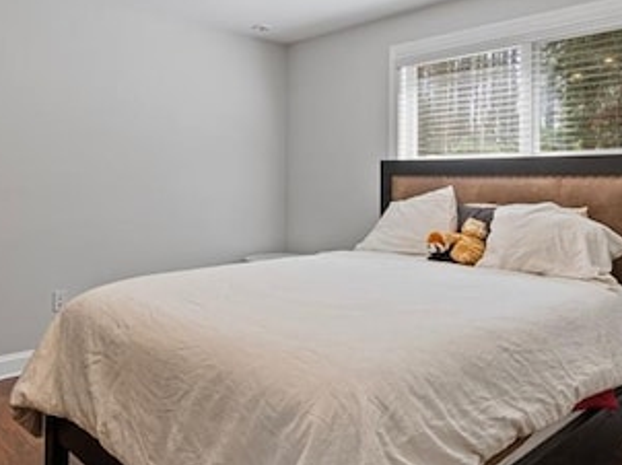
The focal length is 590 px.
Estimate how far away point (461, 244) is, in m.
3.134
